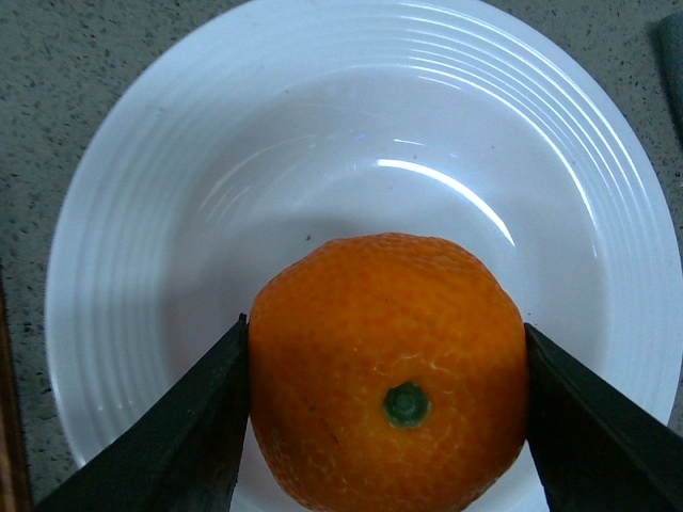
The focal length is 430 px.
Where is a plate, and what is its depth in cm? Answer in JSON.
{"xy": [161, 213], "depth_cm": 12.9}
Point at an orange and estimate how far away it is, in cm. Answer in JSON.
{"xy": [390, 373], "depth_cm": 7.8}
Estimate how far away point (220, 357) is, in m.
0.083
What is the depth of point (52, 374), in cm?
11.3
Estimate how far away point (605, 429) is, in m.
0.068
